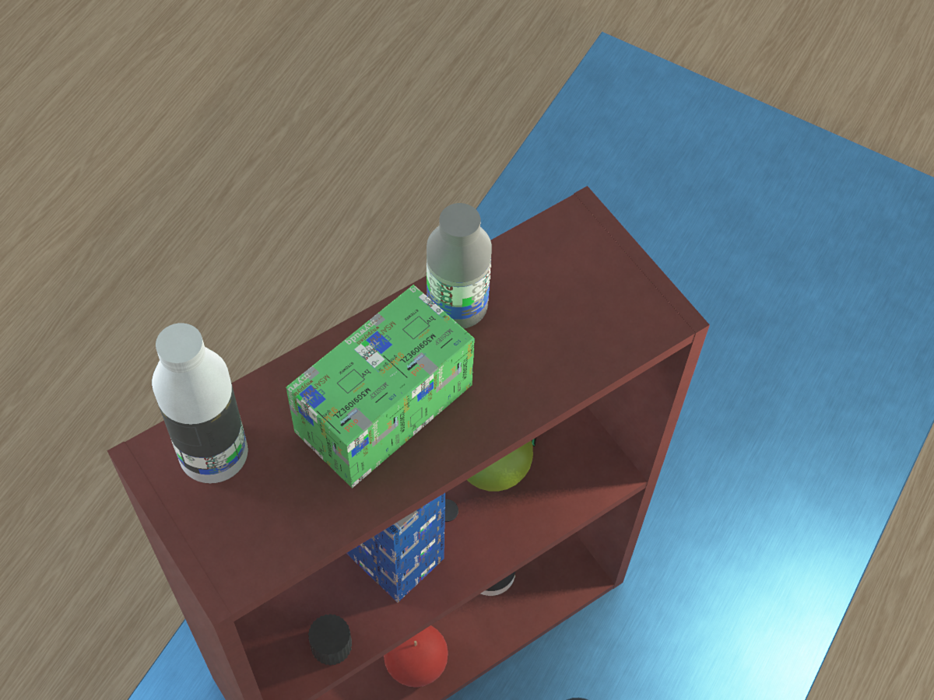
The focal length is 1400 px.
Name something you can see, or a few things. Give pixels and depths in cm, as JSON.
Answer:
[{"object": "cap", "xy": [330, 639], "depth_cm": 123.2}, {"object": "box", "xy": [381, 385], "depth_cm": 99.1}]

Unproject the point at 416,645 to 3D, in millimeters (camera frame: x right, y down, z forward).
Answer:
(-54, 316, 1487)

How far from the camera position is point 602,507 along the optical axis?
1334mm

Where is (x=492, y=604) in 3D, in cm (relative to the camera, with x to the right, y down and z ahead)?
(2.9, 28.8, 157.9)

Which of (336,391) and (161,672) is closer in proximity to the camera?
(336,391)

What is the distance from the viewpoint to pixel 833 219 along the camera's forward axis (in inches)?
73.73

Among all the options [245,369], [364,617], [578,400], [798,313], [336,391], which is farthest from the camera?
[245,369]

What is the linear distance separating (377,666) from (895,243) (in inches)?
34.93

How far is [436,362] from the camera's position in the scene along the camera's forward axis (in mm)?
1001

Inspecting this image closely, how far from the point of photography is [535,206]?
6.145 ft

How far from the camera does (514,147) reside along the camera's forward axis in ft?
9.10

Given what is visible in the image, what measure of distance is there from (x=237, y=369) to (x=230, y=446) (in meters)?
1.53

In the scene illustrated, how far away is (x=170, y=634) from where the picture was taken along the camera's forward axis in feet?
7.42

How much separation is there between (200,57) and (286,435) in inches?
78.03

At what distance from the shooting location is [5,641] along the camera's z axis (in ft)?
7.39

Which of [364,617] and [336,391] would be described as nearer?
[336,391]

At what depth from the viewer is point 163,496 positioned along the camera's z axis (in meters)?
1.02

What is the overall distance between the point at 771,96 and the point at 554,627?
63.31 inches
